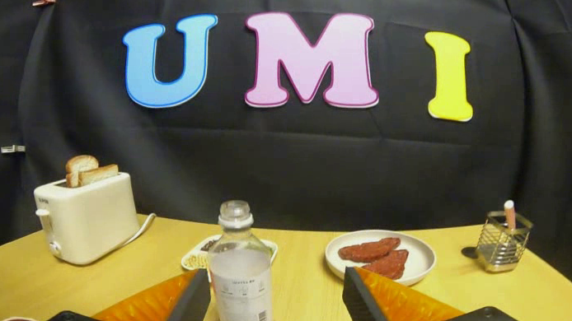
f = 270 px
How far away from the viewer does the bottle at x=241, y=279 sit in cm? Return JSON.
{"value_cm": 19.7}

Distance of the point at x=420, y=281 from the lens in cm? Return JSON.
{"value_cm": 33.6}

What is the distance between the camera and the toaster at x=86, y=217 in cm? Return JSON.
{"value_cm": 38.1}

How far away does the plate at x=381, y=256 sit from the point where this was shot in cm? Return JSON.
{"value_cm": 42.1}

